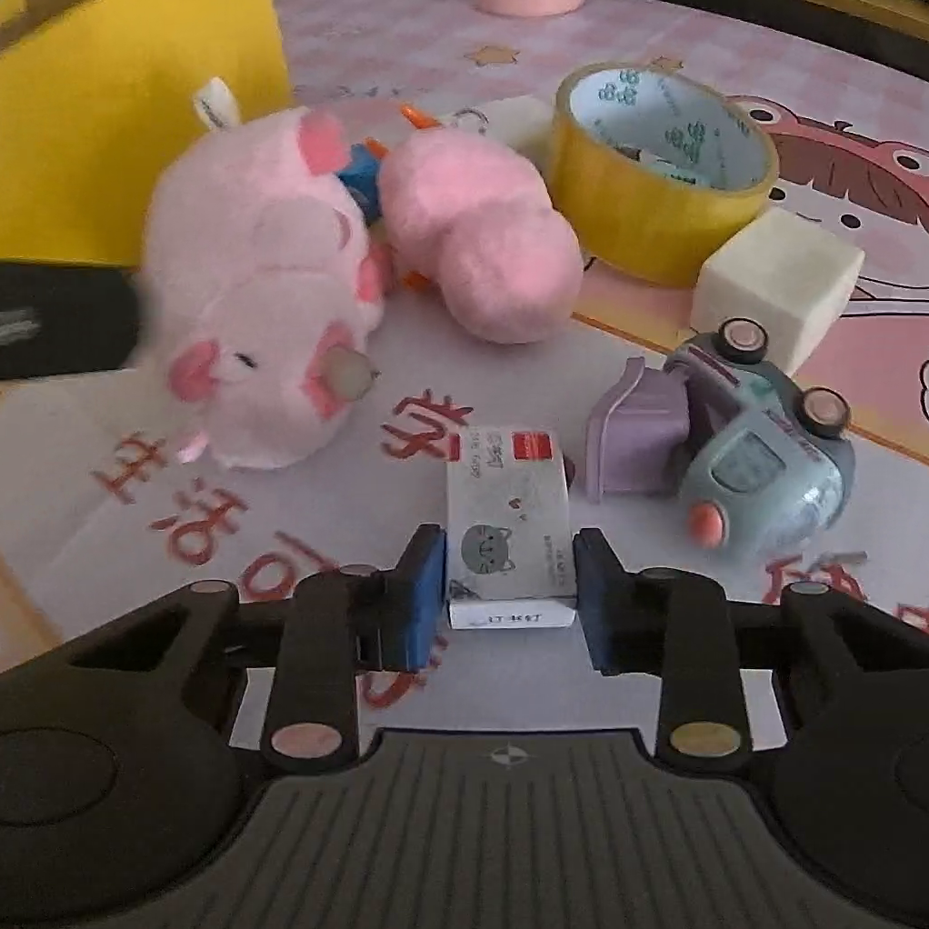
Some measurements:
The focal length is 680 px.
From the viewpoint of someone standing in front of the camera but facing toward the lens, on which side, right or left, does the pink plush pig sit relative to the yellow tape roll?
right

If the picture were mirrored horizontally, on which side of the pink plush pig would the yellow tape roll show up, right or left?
left

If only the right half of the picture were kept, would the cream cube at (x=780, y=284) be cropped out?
no

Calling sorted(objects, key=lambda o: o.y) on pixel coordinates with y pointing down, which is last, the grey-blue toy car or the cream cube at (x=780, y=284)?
the grey-blue toy car

